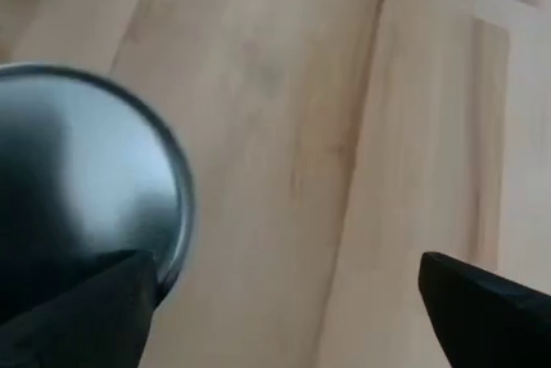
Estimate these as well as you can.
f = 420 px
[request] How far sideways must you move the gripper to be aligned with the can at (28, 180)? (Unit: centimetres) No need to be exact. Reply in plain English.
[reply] 7 cm to the left, more or less.
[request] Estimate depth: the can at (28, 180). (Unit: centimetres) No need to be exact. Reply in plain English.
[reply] 10 cm, roughly.
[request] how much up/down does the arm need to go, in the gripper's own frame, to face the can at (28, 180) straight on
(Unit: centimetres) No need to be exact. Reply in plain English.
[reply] Nudge it 2 cm up.
